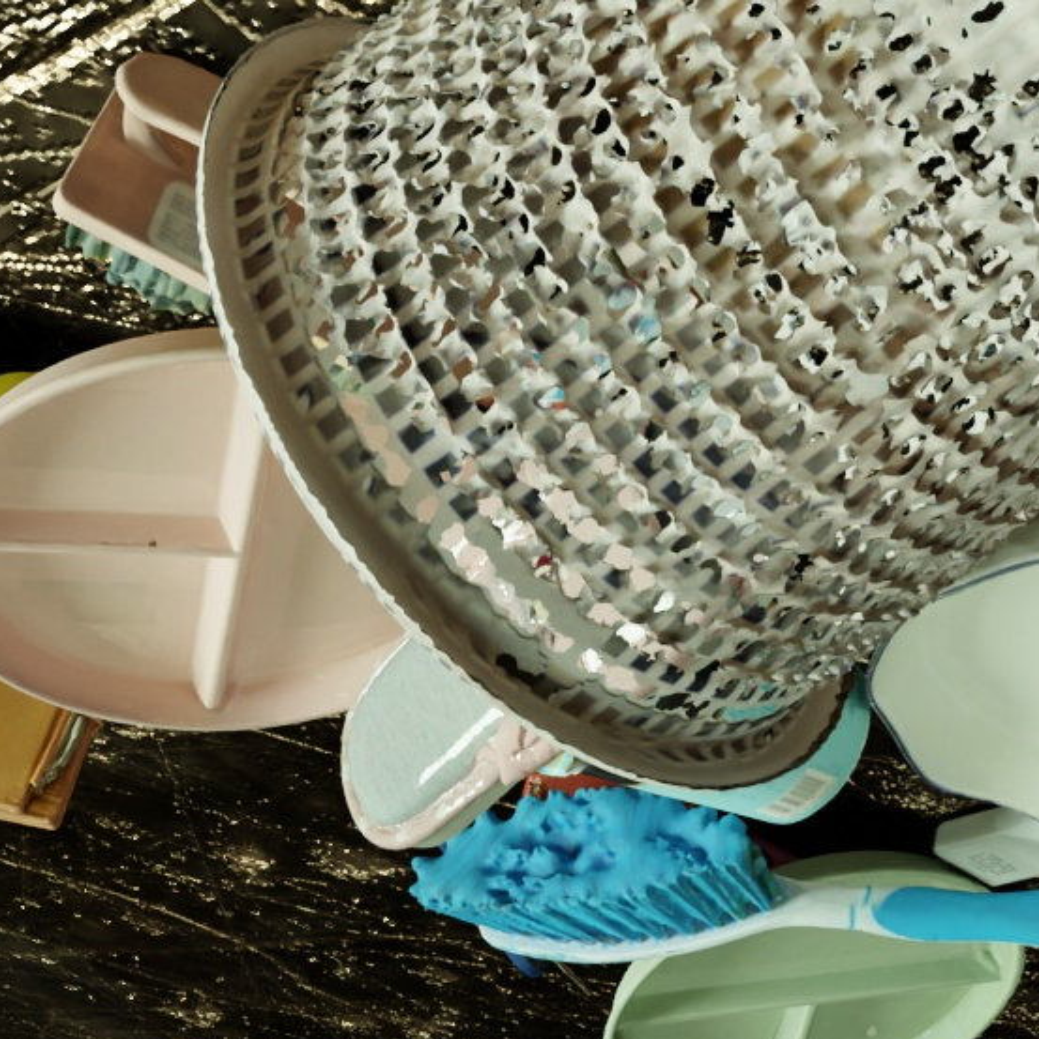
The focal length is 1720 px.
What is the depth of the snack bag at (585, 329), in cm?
57.9
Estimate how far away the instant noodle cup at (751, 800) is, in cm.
69.7
